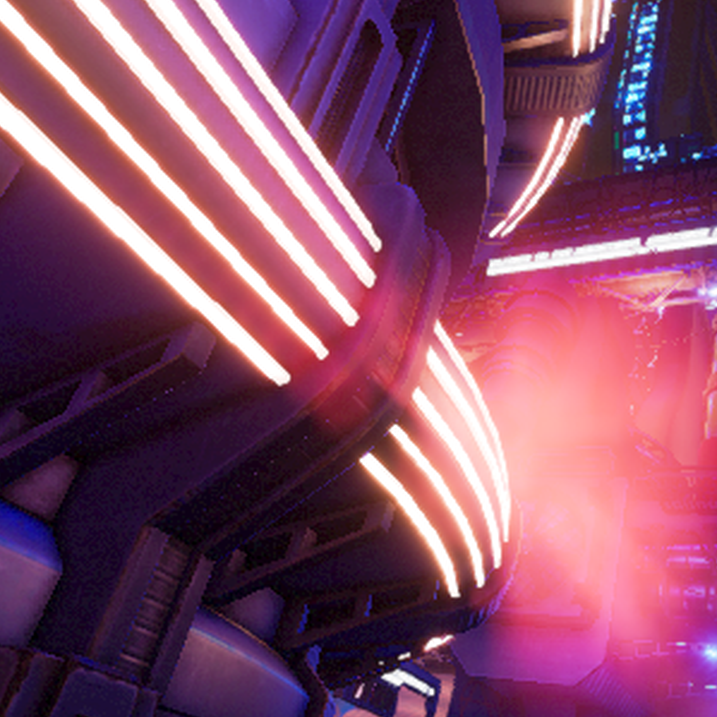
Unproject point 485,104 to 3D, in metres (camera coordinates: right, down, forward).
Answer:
(0.88, -1.64, 5.25)

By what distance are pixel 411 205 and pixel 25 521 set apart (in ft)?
5.43

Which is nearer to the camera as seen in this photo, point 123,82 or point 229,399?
point 123,82

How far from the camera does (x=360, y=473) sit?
2999 mm

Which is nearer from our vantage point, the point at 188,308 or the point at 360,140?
the point at 188,308

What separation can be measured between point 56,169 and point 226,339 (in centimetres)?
65

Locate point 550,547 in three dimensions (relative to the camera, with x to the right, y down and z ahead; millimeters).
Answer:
(5372, 5297, 20325)

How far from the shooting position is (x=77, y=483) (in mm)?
2837

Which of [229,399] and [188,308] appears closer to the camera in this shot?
[188,308]

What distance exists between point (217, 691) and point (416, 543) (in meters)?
1.04

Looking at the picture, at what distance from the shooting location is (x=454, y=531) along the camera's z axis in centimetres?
345

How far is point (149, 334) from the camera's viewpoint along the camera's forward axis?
245cm

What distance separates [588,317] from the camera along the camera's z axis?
33347 millimetres

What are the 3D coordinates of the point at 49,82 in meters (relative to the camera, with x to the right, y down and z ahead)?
(-0.64, -0.58, 1.93)

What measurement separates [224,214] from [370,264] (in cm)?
61

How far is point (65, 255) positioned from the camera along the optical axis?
7.36 ft

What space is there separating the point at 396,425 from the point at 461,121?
3104 millimetres

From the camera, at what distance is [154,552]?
8.26 ft

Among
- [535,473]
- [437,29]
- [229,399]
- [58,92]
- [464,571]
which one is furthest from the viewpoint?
[535,473]

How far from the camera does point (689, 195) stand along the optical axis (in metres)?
50.4

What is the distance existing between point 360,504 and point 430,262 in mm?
1019

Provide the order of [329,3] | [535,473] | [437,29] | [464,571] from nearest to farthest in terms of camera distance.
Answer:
[329,3], [464,571], [437,29], [535,473]

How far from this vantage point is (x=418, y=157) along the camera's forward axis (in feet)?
18.2
